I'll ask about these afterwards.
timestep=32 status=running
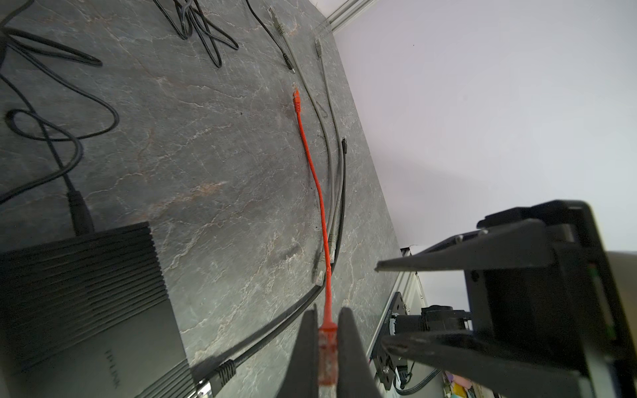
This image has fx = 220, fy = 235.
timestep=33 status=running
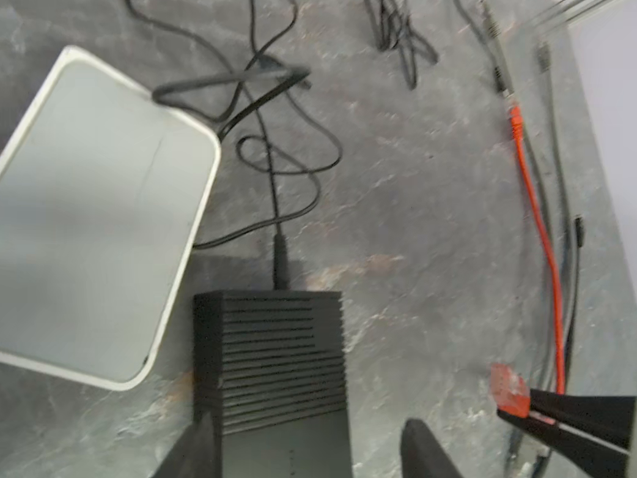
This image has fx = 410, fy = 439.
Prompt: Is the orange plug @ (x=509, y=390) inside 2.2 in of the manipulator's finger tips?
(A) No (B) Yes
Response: (A) No

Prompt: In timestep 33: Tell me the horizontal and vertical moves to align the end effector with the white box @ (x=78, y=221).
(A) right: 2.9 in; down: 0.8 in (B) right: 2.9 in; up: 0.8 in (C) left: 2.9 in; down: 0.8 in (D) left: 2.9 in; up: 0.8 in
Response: (D) left: 2.9 in; up: 0.8 in

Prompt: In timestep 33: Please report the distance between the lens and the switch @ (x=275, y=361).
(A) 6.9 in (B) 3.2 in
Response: (A) 6.9 in

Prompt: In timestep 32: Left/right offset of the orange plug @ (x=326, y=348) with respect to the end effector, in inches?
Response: right: 0.1 in

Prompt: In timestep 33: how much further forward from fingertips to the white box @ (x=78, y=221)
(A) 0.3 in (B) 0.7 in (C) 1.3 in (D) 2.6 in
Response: (D) 2.6 in

